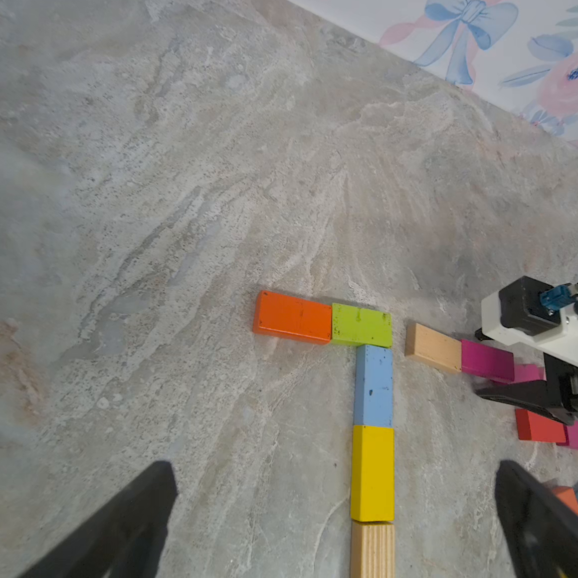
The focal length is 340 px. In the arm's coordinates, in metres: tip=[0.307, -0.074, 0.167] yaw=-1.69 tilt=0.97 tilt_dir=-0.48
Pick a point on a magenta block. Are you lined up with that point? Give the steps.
Magenta block: pixel (485, 361)
Where the gripper would land if lowered vertically: (226, 454)
Gap right in the image: about 0.244 m
Gap up in the image: about 0.077 m
Image right, in the arm's axes = (cos(yaw), sin(yaw)) = (cos(-1.69), sin(-1.69)) = (-0.119, -0.993)
Image up, in the arm's axes = (-sin(yaw), cos(yaw)) = (0.993, -0.119)
Move = gap right * image right + gap up * image up = 0.244 * (-0.119, -0.993) + 0.077 * (0.993, -0.119) = (0.047, -0.251) m
Goal = tip + move = (0.307, -0.074) + (0.047, -0.251) = (0.354, -0.325) m
Distance to move = sqrt(0.047^2 + (-0.251)^2) = 0.255 m
Lined up (within 0.02 m)? 0.255 >= 0.02, so no
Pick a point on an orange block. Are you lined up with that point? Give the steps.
Orange block: pixel (291, 318)
Where the gripper would land if lowered vertically: (226, 454)
Gap right in the image: about 0.034 m
Gap up in the image: about 0.089 m
Image right, in the arm's axes = (cos(yaw), sin(yaw)) = (cos(-1.69), sin(-1.69)) = (-0.119, -0.993)
Image up, in the arm's axes = (-sin(yaw), cos(yaw)) = (0.993, -0.119)
Move = gap right * image right + gap up * image up = 0.034 * (-0.119, -0.993) + 0.089 * (0.993, -0.119) = (0.084, -0.044) m
Goal = tip + move = (0.307, -0.074) + (0.084, -0.044) = (0.391, -0.118) m
Distance to move = sqrt(0.084^2 + (-0.044)^2) = 0.095 m
Lined up (within 0.02 m)? 0.095 >= 0.02, so no
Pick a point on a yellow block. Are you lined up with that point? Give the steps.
Yellow block: pixel (371, 480)
Where the gripper would land if lowered vertically: (226, 454)
Gap right in the image: about 0.104 m
Gap up in the image: about -0.018 m
Image right, in the arm's axes = (cos(yaw), sin(yaw)) = (cos(-1.69), sin(-1.69)) = (-0.119, -0.993)
Image up, in the arm's axes = (-sin(yaw), cos(yaw)) = (0.993, -0.119)
Move = gap right * image right + gap up * image up = 0.104 * (-0.119, -0.993) + (-0.018) * (0.993, -0.119) = (-0.030, -0.101) m
Goal = tip + move = (0.307, -0.074) + (-0.030, -0.101) = (0.277, -0.175) m
Distance to move = sqrt((-0.030)^2 + (-0.101)^2) = 0.105 m
Lined up (within 0.02 m)? 0.105 >= 0.02, so no
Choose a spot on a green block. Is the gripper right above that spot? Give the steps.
Green block: pixel (361, 326)
Where the gripper would land if lowered vertically: (226, 454)
Gap right in the image: about 0.097 m
Gap up in the image: about 0.091 m
Image right, in the arm's axes = (cos(yaw), sin(yaw)) = (cos(-1.69), sin(-1.69)) = (-0.119, -0.993)
Image up, in the arm's axes = (-sin(yaw), cos(yaw)) = (0.993, -0.119)
Move = gap right * image right + gap up * image up = 0.097 * (-0.119, -0.993) + 0.091 * (0.993, -0.119) = (0.079, -0.107) m
Goal = tip + move = (0.307, -0.074) + (0.079, -0.107) = (0.386, -0.181) m
Distance to move = sqrt(0.079^2 + (-0.107)^2) = 0.133 m
Lined up (within 0.02 m)? 0.133 >= 0.02, so no
